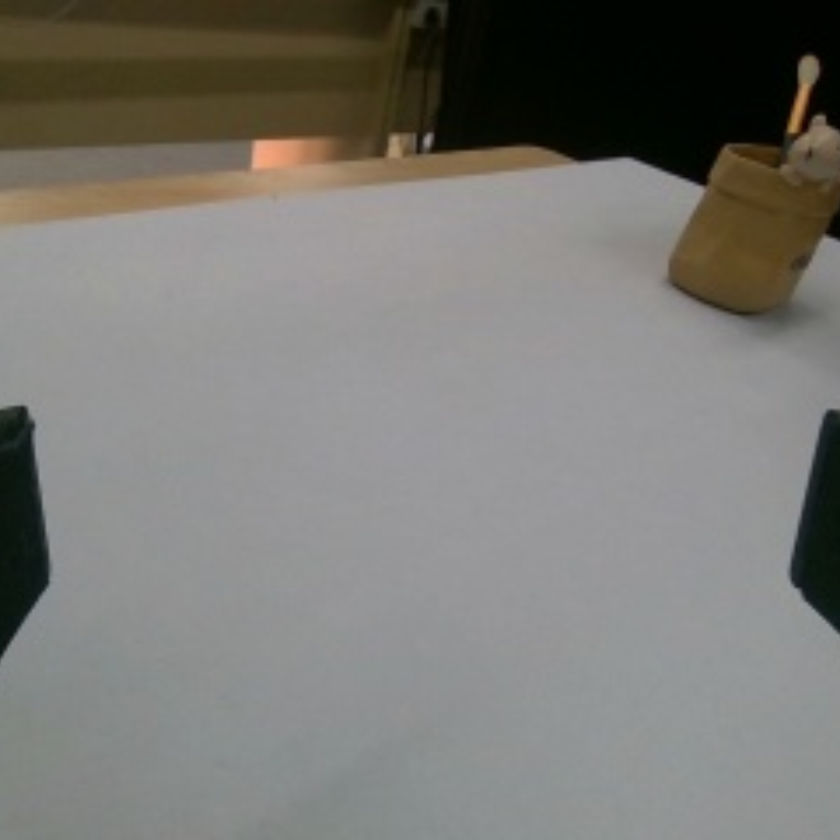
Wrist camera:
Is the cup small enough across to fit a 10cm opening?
Yep.
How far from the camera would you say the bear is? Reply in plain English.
Close to 37.7cm.
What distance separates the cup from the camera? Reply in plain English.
41.1cm, roughly.
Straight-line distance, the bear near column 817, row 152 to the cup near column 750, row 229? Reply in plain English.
They're about 4.8cm apart.
